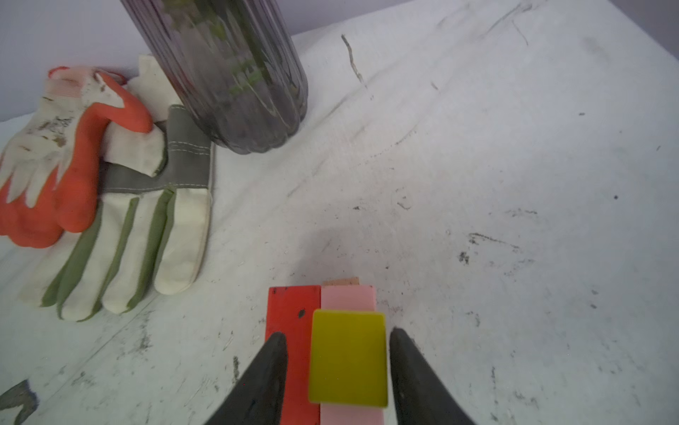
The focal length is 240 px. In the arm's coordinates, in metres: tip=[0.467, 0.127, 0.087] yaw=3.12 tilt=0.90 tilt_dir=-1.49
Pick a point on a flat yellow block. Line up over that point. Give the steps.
Flat yellow block: at (347, 357)
Where the gripper would land: (332, 341)
Gap right in the image ≈ 0.005 m
Gap up in the image ≈ -0.005 m
Image right, in the arm's axes = (cos(yaw), sin(yaw)) = (cos(3.12), sin(3.12)) = (-1.000, 0.022)
Image up, in the arm's axes = (-sin(yaw), cos(yaw)) = (-0.022, -1.000)
Move = gap right · image right + gap up · image up = 0.005 · (-1.000, 0.022) + (-0.005) · (-0.022, -1.000) = (-0.005, 0.005) m
Goal = tip + move = (0.467, 0.127) + (-0.005, 0.005) = (0.462, 0.132) m
Length of the move = √((-0.005)² + 0.005²) = 0.007 m
Lined up already (within 0.02 m)? 0.007 < 0.02, so yes
